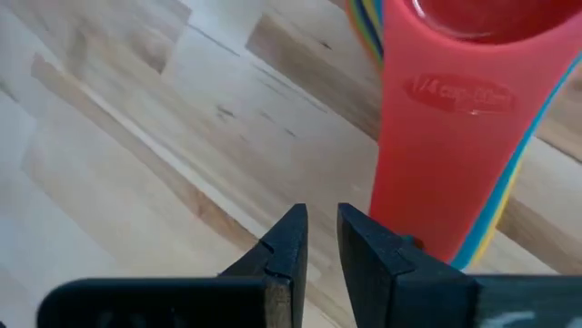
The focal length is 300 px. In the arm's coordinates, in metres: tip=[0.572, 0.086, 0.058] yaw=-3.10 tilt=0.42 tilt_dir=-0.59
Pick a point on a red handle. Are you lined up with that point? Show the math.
Red handle: pixel (446, 137)
Spot straight below the gripper: (350, 187)
Error right in the image ≈ 0.038 m
Error up in the image ≈ 0.029 m
Image right, in the arm's axes = (cos(yaw), sin(yaw)) = (cos(-3.10), sin(-3.10)) = (-0.999, -0.042)
Image up, in the arm's axes = (-sin(yaw), cos(yaw)) = (0.042, -0.999)
Move = error right × image right + error up × image up = 0.038 × (-0.999, -0.042) + 0.029 × (0.042, -0.999) = (-0.037, -0.031) m
Goal = tip + move = (0.572, 0.086) + (-0.037, -0.031) = (0.535, 0.055) m
Length of the move = √((-0.037)² + (-0.031)²) = 0.048 m
Lined up (within 0.02 m)? 0.048 ≥ 0.02, so no
